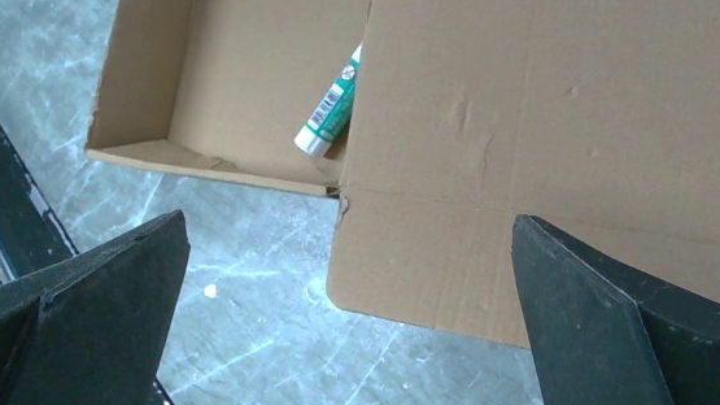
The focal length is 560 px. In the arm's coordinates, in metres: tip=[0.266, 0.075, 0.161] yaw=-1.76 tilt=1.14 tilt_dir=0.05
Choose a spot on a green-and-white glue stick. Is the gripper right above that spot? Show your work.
Green-and-white glue stick: pixel (327, 121)
Where the gripper would land: (463, 247)
Offset right in the image ≈ -0.091 m
Offset up in the image ≈ 0.075 m
Image right, in the arm's axes = (cos(yaw), sin(yaw)) = (cos(-1.76), sin(-1.76)) = (-0.188, -0.982)
Image up, in the arm's axes = (-sin(yaw), cos(yaw)) = (0.982, -0.188)
Move = offset right × image right + offset up × image up = -0.091 × (-0.188, -0.982) + 0.075 × (0.982, -0.188) = (0.091, 0.075) m
New position = tip + move = (0.266, 0.075) + (0.091, 0.075) = (0.357, 0.150) m
Length of the move = √(0.091² + 0.075²) = 0.118 m
Lined up (within 0.02 m)? 0.118 ≥ 0.02, so no
